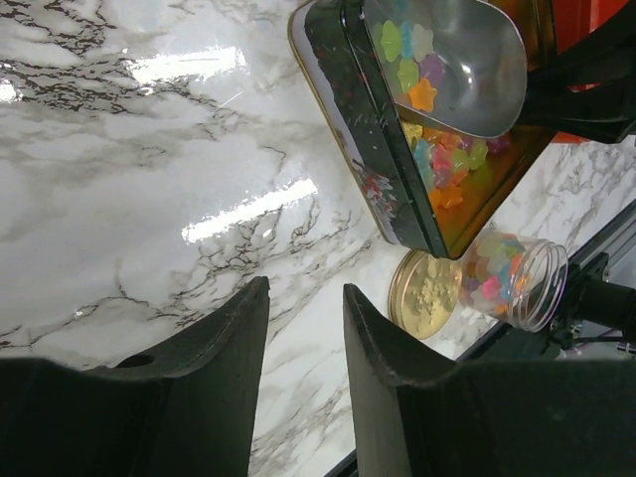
1. Would the gripper have to move left or right to meet the metal scoop?
Options: right | left
right
2. What's the approach distance from the fingertips to the metal scoop?
Options: 183 millimetres | 94 millimetres
183 millimetres
